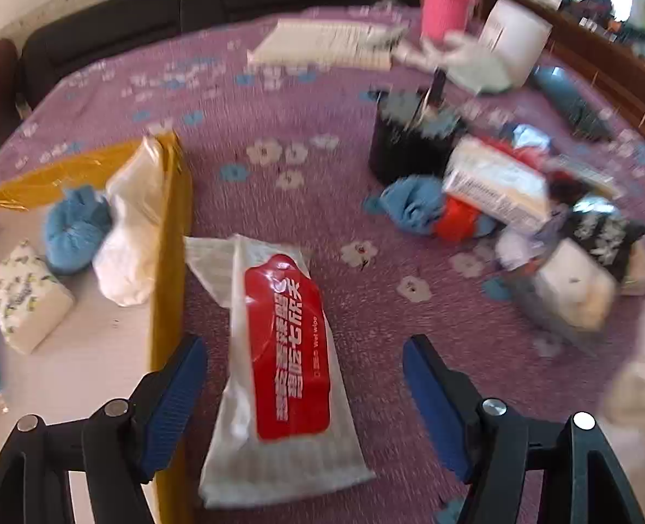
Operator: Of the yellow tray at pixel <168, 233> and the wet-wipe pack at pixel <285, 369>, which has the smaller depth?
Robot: the wet-wipe pack
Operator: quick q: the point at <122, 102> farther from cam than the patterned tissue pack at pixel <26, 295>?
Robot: yes
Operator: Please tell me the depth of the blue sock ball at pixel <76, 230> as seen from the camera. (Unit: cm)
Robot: 16.6 cm
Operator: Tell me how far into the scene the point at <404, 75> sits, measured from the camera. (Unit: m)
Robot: 0.355 m
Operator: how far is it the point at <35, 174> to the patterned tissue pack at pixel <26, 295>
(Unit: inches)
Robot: 4.8 in
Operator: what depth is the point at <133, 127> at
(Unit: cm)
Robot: 29.9 cm
